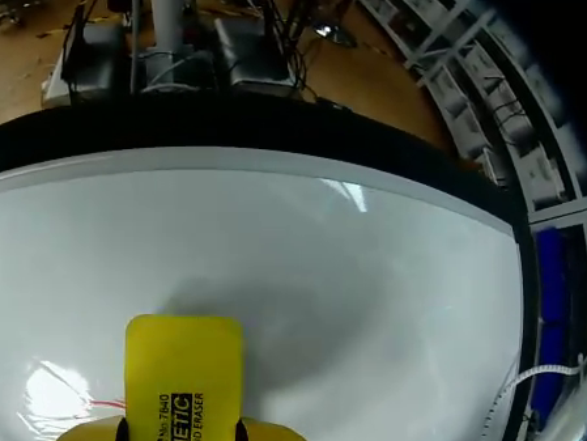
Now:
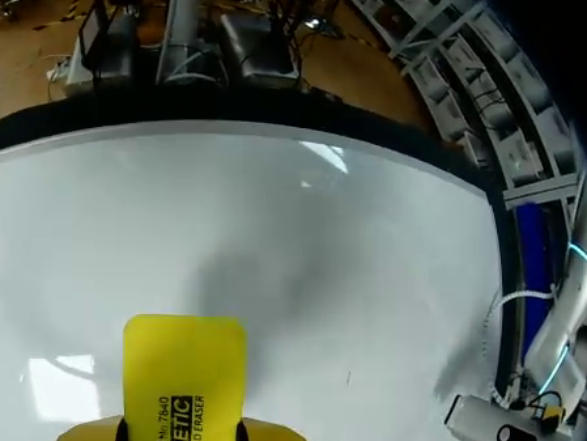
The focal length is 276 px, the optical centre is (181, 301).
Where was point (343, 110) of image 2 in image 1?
[284, 110]
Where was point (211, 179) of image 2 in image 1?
[30, 256]
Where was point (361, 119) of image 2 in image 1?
[317, 122]
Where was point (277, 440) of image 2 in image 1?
on the gripper
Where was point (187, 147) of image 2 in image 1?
[14, 210]
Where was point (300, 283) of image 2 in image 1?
hidden
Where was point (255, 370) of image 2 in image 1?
out of view
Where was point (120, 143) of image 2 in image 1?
out of view
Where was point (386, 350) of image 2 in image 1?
out of view
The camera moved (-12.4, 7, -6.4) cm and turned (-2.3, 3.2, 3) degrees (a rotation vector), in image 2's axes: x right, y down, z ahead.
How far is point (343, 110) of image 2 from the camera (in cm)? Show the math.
In image 1: (284, 110)
Lens distortion: too large to triangulate
Depth ≈ 21.4 cm
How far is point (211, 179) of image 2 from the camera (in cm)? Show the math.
In image 1: (30, 256)
Lens distortion: too large to triangulate
Depth ≈ 20.6 cm
